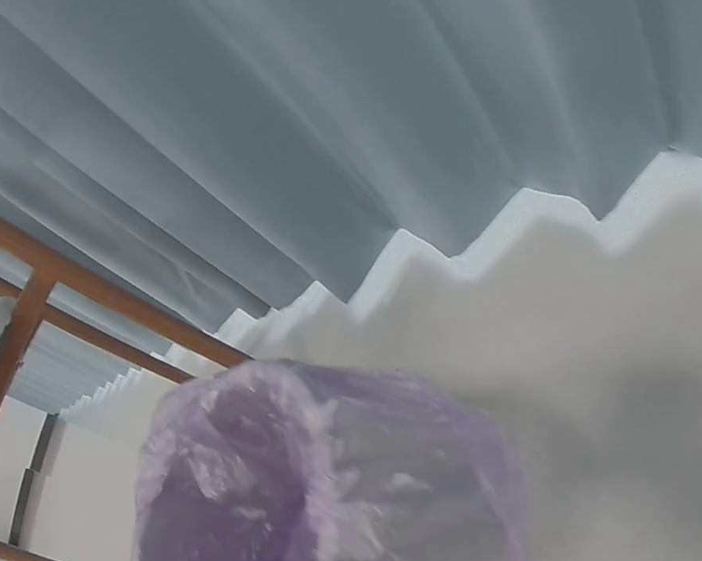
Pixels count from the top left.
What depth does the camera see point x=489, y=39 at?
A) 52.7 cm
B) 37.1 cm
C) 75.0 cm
B
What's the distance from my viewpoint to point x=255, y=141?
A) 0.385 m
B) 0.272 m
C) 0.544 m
C
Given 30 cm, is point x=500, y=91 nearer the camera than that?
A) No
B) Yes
A
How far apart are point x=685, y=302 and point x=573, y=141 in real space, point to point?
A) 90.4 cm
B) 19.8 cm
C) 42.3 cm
B
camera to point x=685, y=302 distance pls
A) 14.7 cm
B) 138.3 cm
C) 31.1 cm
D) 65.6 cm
C
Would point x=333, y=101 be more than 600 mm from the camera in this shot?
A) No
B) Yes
A
